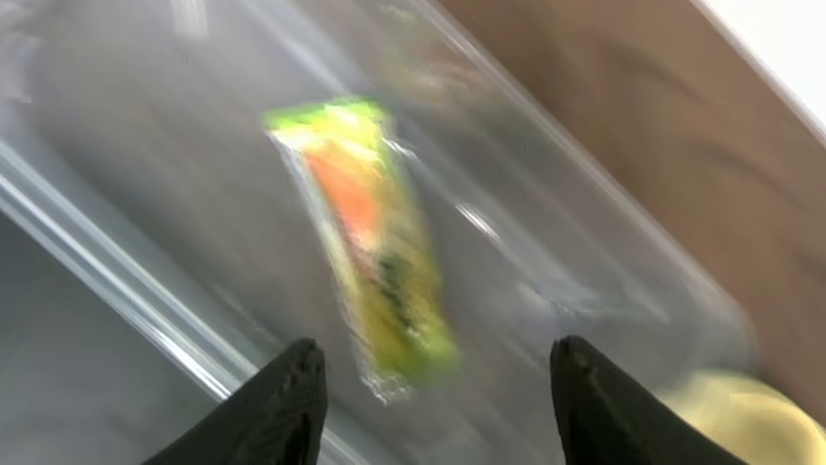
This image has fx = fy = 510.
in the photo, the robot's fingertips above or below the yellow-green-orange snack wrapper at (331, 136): Below.
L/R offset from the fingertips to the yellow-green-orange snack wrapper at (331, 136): Left 4.9 cm.
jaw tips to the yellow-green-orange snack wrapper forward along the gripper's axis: 16.1 cm.
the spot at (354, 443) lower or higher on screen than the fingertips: Lower.
